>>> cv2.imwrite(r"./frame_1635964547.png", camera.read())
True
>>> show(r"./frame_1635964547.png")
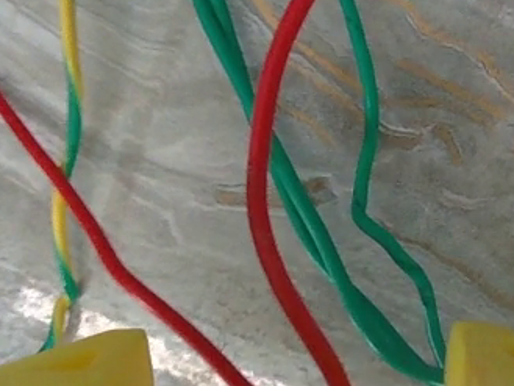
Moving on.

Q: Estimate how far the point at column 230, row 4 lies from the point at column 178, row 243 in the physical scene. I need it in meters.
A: approx 0.051 m
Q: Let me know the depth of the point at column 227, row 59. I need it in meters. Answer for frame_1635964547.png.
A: Depth: 0.121 m.
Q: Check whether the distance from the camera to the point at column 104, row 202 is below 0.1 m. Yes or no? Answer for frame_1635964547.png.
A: No.
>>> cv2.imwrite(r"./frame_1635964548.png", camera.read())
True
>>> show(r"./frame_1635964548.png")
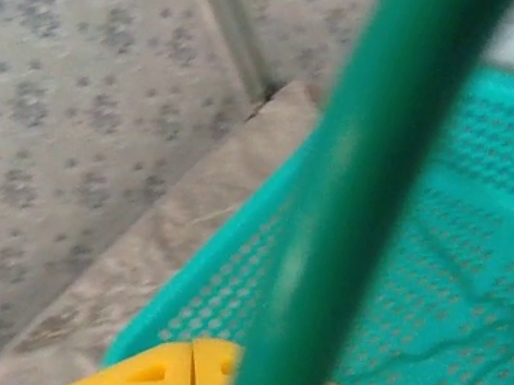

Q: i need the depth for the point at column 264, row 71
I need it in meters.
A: Depth: 0.700 m.
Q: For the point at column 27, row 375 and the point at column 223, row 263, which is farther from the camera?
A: The more distant is the point at column 27, row 375.
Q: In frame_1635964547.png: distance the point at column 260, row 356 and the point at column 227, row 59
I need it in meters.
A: Just about 0.061 m.
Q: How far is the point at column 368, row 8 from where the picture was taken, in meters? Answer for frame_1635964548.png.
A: Approximately 0.516 m.
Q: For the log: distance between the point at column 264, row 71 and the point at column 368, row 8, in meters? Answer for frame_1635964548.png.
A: About 0.204 m, straight-line.
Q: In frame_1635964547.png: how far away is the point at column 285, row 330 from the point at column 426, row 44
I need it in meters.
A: About 0.064 m.
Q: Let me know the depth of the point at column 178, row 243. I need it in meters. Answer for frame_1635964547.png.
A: Maybe 0.130 m.
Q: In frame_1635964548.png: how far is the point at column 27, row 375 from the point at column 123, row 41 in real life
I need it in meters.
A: It comes to 0.335 m.
